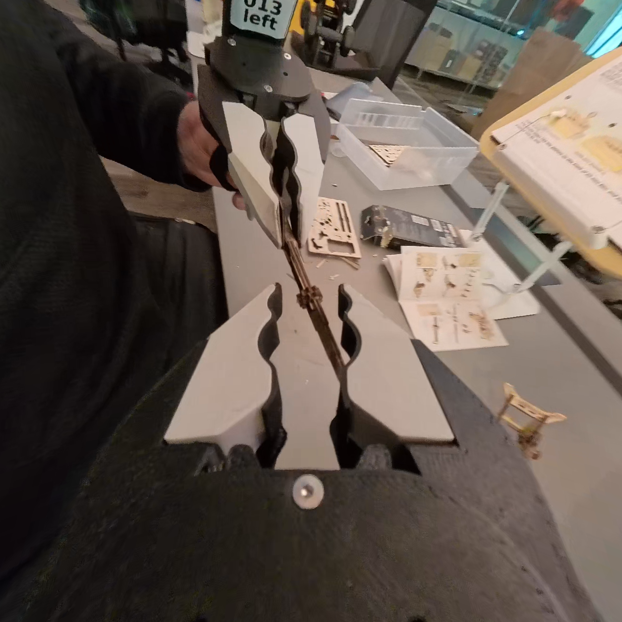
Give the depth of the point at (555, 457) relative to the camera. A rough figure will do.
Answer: 33 centimeters
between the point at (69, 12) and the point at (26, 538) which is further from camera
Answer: the point at (69, 12)
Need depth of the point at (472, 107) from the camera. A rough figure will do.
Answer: 391 centimeters
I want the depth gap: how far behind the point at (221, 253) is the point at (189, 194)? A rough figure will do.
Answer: 110 centimeters
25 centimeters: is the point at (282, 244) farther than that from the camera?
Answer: no
